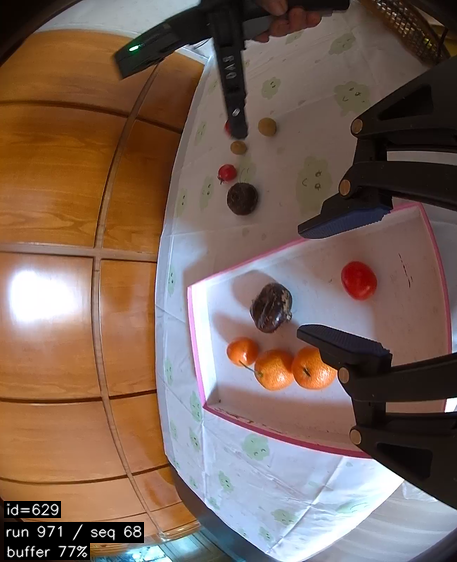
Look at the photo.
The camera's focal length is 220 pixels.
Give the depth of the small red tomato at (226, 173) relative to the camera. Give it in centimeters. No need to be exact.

29

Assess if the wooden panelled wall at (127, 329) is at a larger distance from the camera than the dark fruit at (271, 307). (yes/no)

Yes

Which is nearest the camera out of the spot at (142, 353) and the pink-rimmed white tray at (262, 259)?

pink-rimmed white tray at (262, 259)

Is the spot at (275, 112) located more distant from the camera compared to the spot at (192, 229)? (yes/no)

No

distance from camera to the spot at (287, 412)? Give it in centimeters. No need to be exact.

20

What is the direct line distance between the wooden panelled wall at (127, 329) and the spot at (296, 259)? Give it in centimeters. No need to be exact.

46

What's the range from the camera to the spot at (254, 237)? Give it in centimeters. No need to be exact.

26

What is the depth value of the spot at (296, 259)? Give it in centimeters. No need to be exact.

21

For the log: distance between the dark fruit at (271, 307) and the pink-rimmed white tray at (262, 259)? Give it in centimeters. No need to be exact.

5

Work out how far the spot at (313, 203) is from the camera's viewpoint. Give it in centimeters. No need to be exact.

20

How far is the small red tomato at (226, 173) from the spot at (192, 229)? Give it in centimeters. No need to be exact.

13

